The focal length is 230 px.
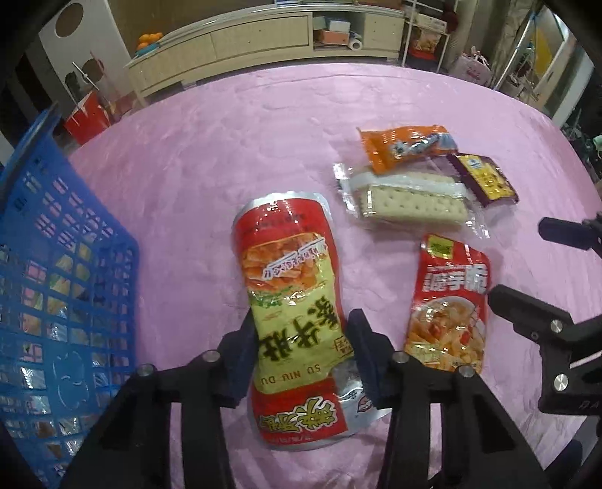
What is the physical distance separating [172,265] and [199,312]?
4.2cm

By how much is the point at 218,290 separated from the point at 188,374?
7.6 cm

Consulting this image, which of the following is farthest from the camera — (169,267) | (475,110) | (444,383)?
(475,110)

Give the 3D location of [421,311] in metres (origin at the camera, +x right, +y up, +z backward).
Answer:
(0.072, -0.036, -0.125)

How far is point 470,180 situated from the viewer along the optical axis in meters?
0.142

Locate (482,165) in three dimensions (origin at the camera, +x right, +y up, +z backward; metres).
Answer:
(0.153, 0.075, -0.144)

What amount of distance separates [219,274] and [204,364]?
0.253 feet

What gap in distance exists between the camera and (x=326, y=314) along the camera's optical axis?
0.353 ft

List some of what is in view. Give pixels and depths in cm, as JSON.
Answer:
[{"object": "red-and-yellow pouch", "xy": [290, 301], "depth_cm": 10.7}, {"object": "pink-covered bench", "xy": [226, 151], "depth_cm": 18.4}]

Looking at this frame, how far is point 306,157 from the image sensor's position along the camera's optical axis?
17.6cm

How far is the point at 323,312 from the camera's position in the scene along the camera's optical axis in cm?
10.8

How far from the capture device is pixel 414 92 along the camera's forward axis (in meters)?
0.219

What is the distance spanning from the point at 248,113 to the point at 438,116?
0.214 meters

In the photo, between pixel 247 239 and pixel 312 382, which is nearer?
pixel 312 382

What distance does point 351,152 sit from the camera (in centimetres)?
17.6

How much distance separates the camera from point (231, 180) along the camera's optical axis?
17.0 centimetres

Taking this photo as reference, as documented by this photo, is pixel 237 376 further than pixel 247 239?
No

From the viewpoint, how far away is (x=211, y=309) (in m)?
0.133
